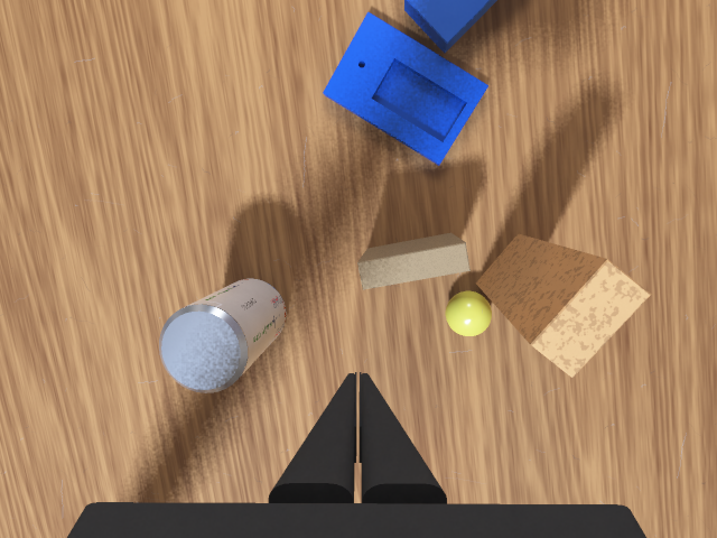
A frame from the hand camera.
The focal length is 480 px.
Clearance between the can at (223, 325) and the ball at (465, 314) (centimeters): 14.8
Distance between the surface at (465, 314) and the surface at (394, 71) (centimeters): 21.8
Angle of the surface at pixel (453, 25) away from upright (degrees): 89
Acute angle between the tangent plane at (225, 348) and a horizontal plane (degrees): 0
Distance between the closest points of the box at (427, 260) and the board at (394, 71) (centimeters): 6.1
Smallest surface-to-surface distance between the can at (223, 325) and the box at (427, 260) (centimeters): 8.8
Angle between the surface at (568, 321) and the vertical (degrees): 90
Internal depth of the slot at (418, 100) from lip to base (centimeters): 0.9
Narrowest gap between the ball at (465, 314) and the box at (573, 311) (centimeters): 0.4
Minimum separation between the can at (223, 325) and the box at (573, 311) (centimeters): 17.8
